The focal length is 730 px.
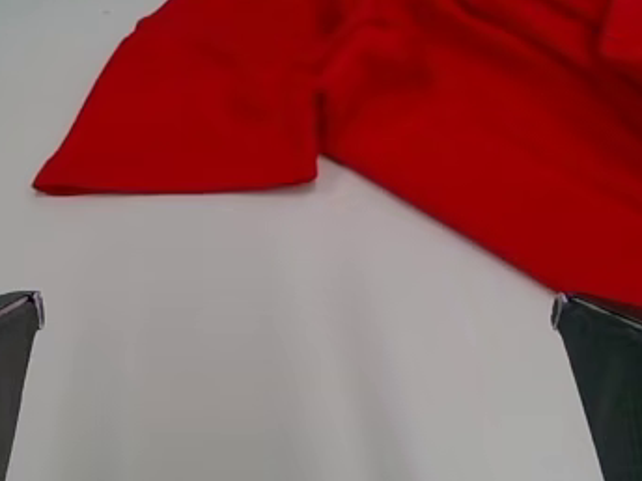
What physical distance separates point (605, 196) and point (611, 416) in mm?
187

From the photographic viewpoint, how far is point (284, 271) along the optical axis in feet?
0.843

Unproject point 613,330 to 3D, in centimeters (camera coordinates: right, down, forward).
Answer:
(3.4, 1.1, 8.9)

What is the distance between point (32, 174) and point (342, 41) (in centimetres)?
15.3

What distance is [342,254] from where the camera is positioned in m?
0.257

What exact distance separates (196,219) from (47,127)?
11.3 centimetres

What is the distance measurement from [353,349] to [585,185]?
0.106 metres

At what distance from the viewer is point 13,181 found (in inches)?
12.59

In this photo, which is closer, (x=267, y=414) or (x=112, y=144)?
(x=267, y=414)

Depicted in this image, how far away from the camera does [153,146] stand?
1.036 ft

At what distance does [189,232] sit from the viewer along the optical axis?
0.913 ft

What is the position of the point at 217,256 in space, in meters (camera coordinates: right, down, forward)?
(-0.038, 0.006, 0.267)

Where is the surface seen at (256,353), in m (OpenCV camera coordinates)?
(-0.021, 0.036, 0.235)

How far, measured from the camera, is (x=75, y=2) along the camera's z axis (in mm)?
434

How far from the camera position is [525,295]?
23.2 centimetres

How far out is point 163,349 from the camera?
0.242 meters

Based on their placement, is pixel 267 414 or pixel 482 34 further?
pixel 482 34

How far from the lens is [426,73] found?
32.3 centimetres

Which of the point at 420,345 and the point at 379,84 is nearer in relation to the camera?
the point at 420,345

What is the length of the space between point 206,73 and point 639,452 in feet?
0.984

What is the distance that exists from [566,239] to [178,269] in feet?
0.443
